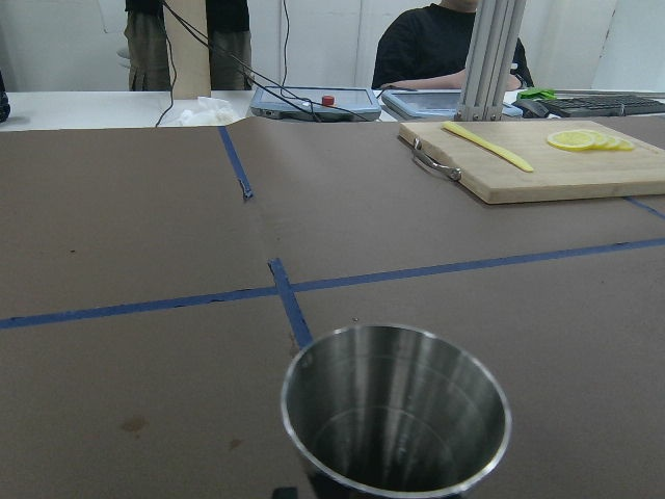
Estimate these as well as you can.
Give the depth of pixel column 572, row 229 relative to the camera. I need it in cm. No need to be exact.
45
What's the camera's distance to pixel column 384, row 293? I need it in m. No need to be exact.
0.34
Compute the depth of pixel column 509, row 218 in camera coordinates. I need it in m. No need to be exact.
0.46
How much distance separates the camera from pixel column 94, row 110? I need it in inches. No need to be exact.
41
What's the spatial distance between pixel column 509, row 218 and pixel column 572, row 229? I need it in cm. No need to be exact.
6
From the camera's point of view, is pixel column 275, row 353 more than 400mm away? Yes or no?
No
